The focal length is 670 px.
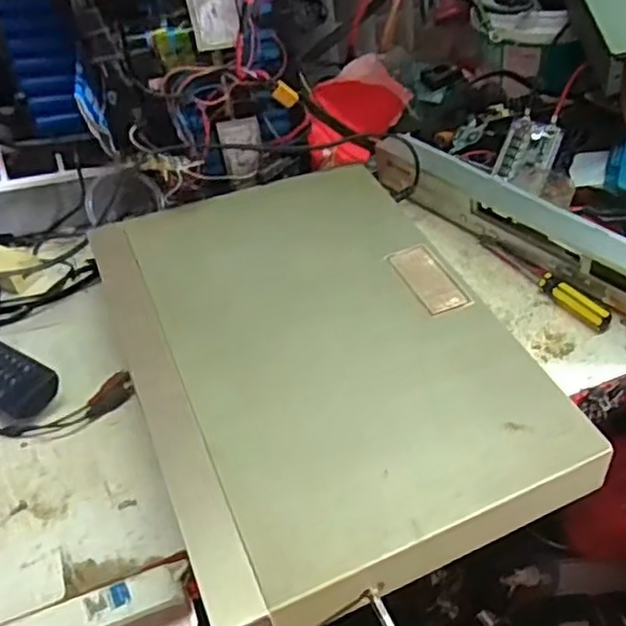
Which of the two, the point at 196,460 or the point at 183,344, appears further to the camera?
the point at 183,344

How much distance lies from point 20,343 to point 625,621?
0.736m

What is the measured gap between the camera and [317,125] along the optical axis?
728 millimetres

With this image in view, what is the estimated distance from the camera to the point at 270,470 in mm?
433

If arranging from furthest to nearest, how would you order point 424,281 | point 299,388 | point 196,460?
point 424,281, point 299,388, point 196,460

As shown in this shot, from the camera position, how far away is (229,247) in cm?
61.9

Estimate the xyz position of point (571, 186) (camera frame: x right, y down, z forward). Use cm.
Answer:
(26.2, -12.7, 64.8)

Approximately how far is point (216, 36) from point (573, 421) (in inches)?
17.31

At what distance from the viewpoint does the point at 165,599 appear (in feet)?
1.424

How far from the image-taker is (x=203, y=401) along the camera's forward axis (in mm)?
481

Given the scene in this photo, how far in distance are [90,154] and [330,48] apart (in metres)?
0.298

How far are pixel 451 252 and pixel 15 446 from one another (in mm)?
411

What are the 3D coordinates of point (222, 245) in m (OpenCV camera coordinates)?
(-0.075, -0.057, 0.623)

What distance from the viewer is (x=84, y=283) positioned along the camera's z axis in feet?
2.213

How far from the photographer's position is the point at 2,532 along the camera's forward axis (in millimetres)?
483

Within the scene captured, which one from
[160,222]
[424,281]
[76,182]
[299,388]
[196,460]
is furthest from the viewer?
[76,182]

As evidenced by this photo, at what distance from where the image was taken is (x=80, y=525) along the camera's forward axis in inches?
18.84

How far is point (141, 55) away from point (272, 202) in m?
0.159

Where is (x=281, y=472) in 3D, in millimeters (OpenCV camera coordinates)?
(-18, 104, 432)

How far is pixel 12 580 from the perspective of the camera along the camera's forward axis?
454mm

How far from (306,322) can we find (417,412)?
0.444 ft

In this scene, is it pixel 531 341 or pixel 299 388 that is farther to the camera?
pixel 531 341

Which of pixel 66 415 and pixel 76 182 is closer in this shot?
pixel 66 415
